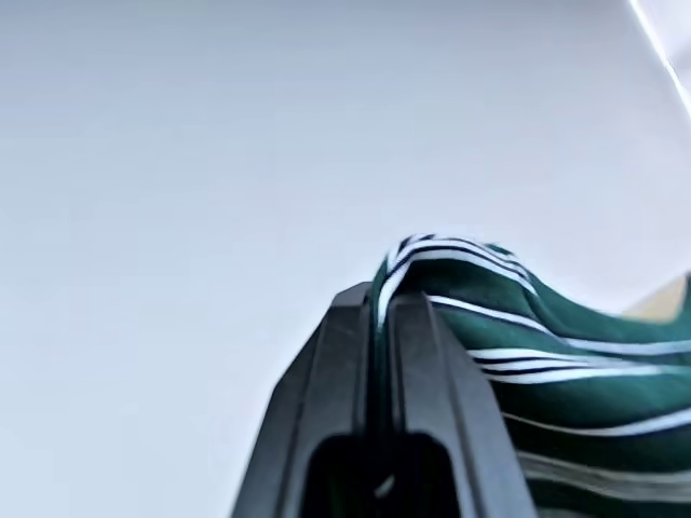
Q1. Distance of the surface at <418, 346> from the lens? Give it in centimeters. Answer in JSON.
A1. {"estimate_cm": 6.5}

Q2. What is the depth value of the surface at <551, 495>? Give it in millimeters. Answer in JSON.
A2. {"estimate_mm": 106}

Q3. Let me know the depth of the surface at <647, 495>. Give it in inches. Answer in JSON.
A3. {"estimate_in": 4.8}

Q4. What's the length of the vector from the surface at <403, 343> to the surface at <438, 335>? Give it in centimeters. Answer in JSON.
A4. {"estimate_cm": 0.8}

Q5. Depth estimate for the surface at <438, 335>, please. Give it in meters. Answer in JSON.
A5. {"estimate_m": 0.067}

